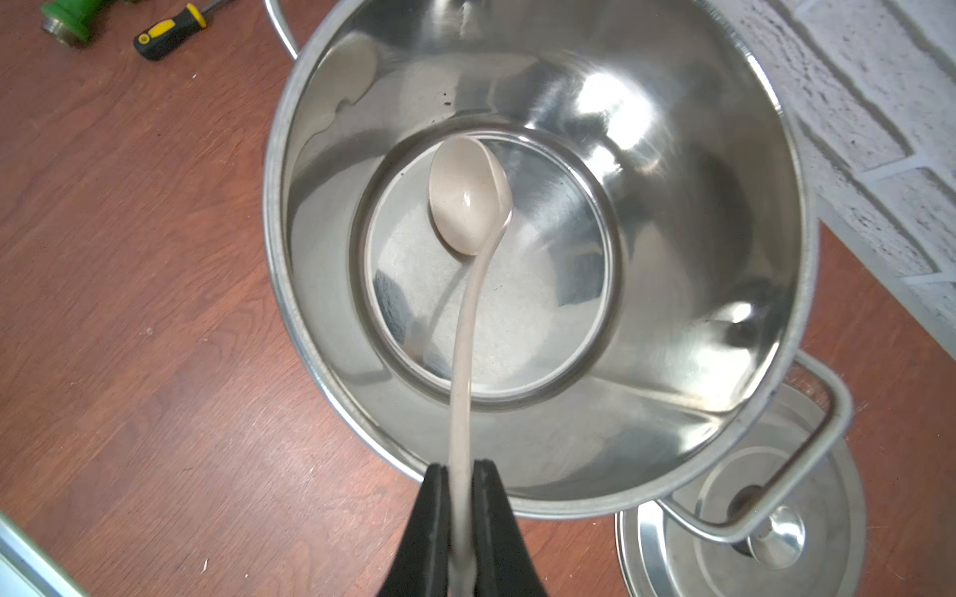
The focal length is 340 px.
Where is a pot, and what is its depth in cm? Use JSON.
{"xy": [649, 295], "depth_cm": 27.4}
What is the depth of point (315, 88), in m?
0.156
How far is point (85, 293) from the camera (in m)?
0.280
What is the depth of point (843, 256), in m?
0.363
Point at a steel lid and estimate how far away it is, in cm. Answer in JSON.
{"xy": [801, 556], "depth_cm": 31.5}
